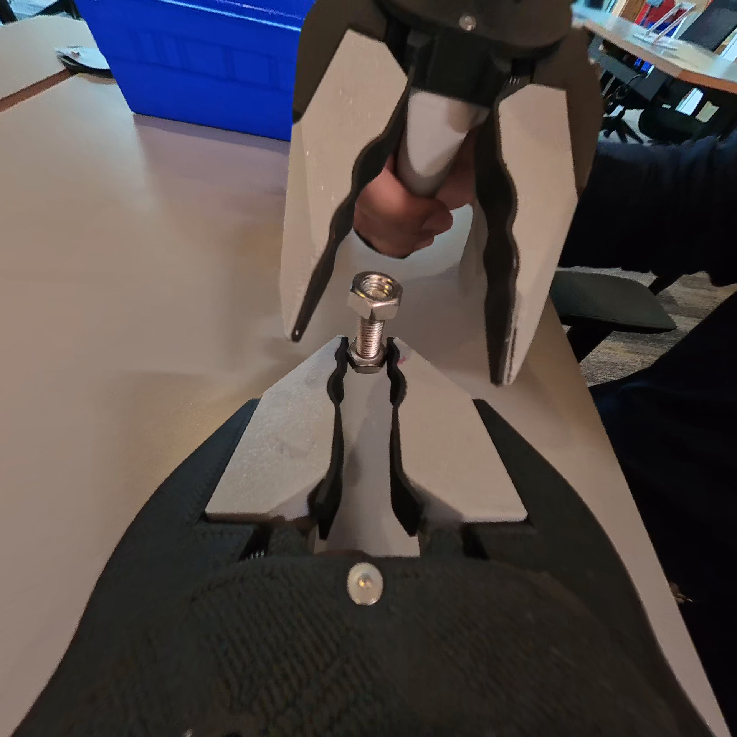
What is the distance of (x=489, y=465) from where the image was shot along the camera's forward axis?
0.244 feet

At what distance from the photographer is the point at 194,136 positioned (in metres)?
0.363

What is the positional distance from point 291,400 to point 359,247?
0.232 meters

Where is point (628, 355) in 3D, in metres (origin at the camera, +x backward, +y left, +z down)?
(-1.377, -1.160, -0.057)

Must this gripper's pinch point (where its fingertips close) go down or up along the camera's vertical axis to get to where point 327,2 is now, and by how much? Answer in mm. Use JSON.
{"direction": "up", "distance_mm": 105}

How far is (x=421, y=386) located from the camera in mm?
100

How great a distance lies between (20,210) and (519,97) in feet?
1.216

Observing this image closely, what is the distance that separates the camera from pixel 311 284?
86 millimetres

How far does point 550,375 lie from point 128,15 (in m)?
0.508

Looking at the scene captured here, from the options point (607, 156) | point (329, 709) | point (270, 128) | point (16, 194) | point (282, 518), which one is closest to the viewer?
point (329, 709)

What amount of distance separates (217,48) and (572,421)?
0.476 metres

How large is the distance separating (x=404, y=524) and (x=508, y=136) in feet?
0.394

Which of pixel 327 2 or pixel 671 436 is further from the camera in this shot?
pixel 671 436

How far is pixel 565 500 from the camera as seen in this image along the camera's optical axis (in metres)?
0.067

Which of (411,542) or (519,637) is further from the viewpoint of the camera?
(411,542)

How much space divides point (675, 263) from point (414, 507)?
1.106 ft

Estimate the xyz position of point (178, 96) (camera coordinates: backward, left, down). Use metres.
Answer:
(-0.354, 0.217, -0.311)

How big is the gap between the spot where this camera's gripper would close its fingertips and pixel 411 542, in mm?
107

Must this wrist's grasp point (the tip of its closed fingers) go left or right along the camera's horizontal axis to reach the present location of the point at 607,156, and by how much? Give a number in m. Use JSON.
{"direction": "right", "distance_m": 0.183}

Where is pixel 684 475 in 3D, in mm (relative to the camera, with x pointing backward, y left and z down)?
(-232, -237, 80)

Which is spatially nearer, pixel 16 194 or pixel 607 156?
pixel 607 156

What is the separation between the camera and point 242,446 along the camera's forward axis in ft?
0.258

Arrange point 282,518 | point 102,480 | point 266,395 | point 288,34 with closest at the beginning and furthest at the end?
point 282,518
point 266,395
point 102,480
point 288,34

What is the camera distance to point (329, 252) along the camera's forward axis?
0.284 feet

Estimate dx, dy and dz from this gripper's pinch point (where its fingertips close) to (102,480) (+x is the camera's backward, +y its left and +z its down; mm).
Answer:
(-2, 132, 71)

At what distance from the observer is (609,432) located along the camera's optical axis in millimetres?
301

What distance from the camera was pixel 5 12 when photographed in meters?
2.041
